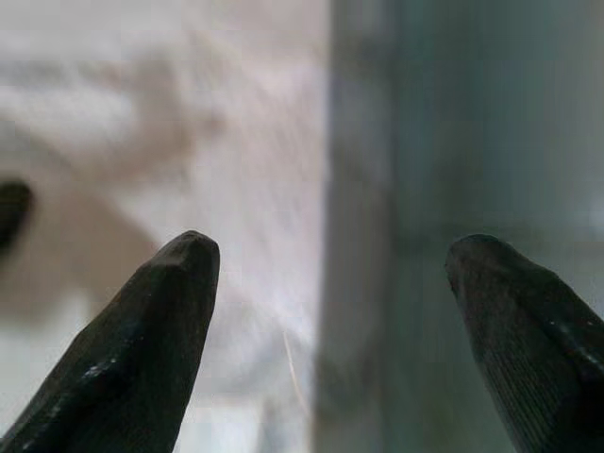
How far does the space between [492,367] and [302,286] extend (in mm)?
604

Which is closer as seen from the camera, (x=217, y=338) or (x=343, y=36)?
(x=217, y=338)

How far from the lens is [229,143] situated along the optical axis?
25.46 inches

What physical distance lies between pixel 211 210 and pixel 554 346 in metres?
0.601

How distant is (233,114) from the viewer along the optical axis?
2.144ft

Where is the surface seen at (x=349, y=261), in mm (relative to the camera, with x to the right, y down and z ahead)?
(90, 71, 722)

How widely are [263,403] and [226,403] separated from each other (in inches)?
2.41

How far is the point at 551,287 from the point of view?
7.0cm

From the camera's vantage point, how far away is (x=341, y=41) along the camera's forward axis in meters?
0.766

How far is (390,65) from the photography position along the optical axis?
795 mm

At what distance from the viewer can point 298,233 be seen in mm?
683

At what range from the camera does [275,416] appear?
0.647 meters

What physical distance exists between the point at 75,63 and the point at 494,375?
716mm

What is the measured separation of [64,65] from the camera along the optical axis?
0.599 m

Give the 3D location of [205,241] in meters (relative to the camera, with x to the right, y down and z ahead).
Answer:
(-0.024, 0.004, 0.098)

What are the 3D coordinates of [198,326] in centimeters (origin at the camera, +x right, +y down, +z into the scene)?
(-2.3, 2.3, 8.5)

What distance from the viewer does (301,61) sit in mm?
723

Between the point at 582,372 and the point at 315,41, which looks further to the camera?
the point at 315,41

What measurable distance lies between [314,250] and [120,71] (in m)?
0.438

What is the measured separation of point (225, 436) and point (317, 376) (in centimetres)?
17.9

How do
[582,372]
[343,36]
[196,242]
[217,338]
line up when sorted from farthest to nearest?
[343,36]
[217,338]
[196,242]
[582,372]

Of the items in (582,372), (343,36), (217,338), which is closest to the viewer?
(582,372)

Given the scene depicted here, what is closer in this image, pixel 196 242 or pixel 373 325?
pixel 196 242
